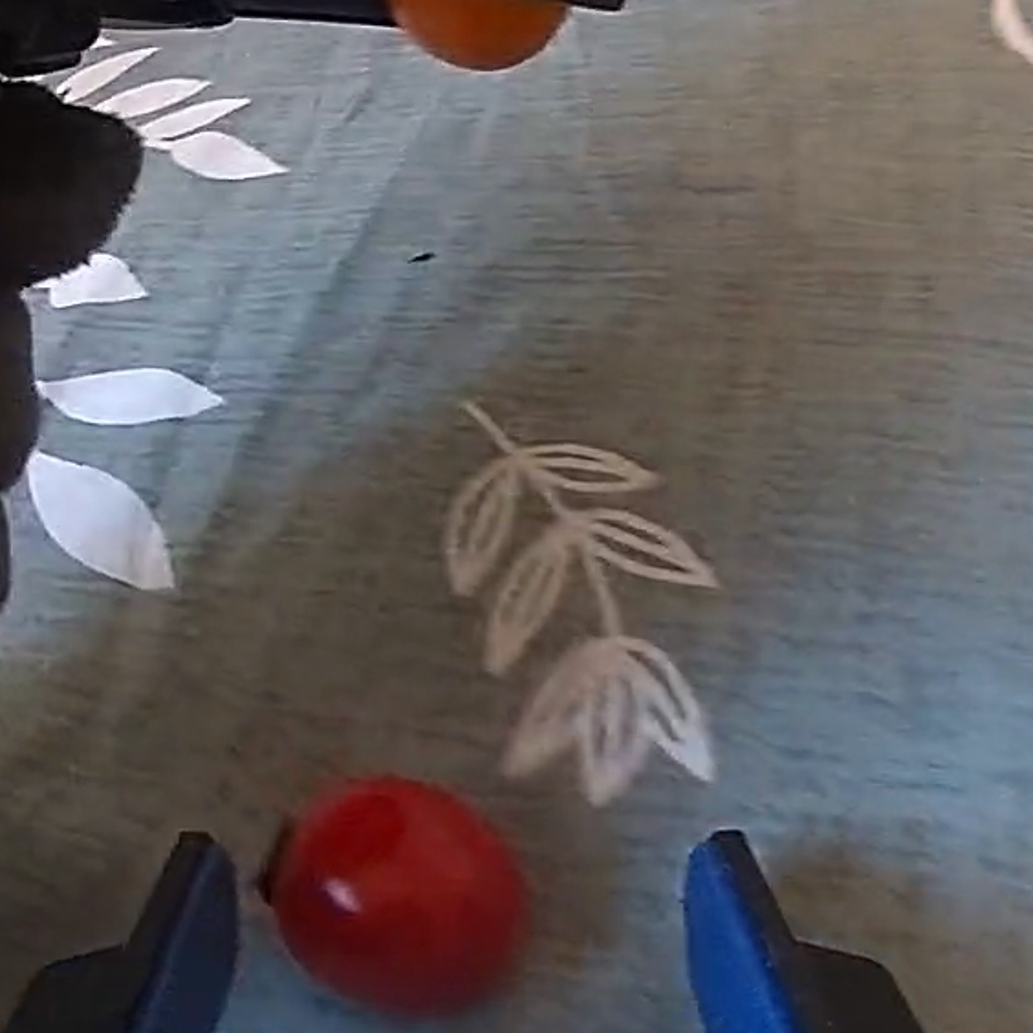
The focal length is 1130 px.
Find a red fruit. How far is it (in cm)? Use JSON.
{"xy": [402, 896], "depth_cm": 11.7}
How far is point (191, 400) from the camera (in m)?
0.208
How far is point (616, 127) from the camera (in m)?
0.236
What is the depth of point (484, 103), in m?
0.253
